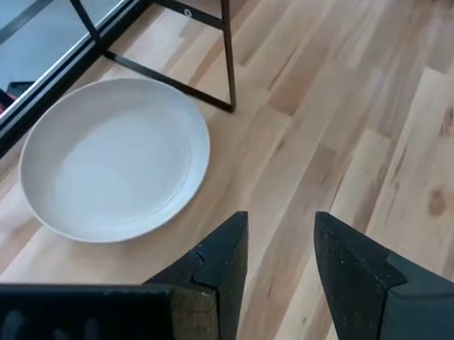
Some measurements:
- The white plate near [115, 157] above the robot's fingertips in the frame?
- yes
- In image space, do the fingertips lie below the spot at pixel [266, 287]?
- no
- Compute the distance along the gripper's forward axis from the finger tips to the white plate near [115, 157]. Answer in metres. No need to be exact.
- 0.25 m
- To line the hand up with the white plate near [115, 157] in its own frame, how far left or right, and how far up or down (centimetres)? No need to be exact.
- 18 cm left, 5 cm down
